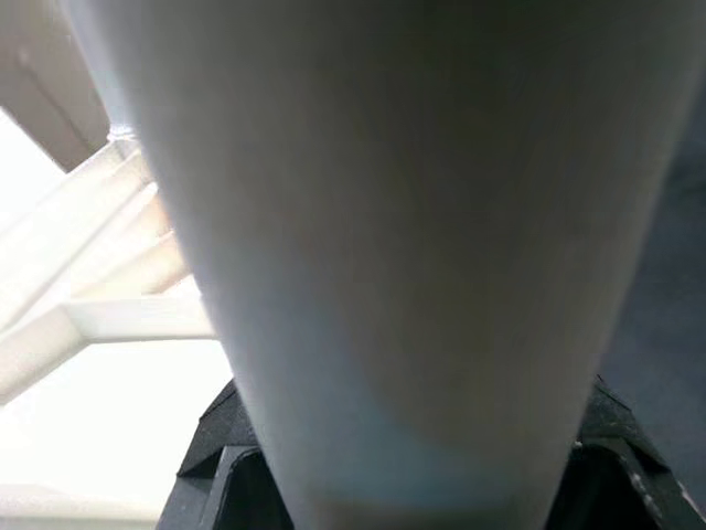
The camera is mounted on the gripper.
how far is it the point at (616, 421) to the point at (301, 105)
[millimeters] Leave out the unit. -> 62
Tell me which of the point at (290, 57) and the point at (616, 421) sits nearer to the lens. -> point at (290, 57)
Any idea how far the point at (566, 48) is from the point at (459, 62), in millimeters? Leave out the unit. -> 9
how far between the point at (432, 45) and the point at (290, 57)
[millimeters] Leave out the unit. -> 11
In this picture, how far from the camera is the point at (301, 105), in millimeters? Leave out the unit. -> 44
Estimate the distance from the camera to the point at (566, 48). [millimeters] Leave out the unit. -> 35
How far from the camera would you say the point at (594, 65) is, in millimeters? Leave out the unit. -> 34
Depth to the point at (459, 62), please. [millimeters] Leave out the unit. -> 34
